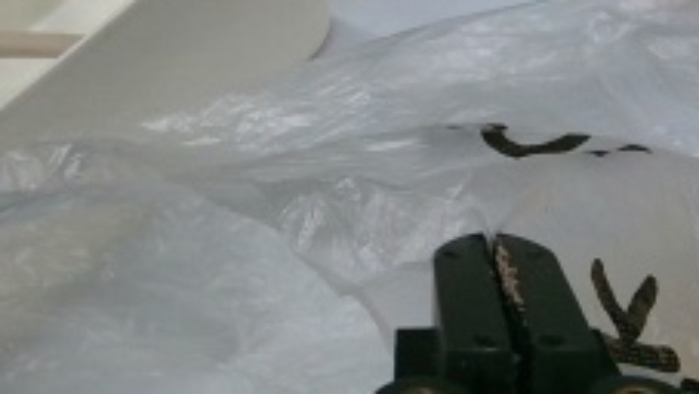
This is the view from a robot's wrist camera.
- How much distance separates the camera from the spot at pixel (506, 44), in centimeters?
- about 31.5 centimeters
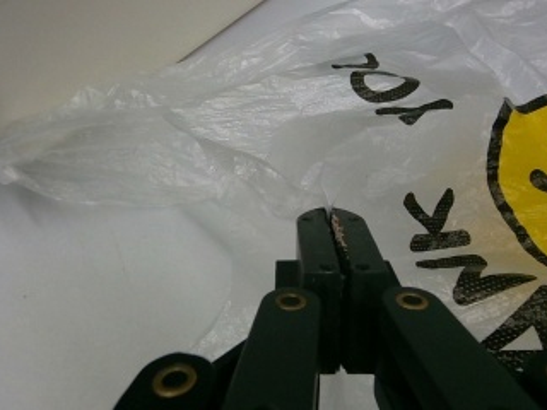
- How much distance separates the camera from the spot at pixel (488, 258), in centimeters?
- about 16.7 centimeters
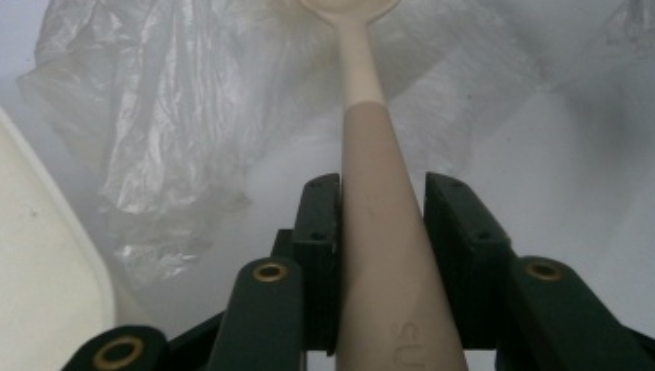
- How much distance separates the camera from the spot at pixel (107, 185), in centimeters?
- about 21.9 centimeters
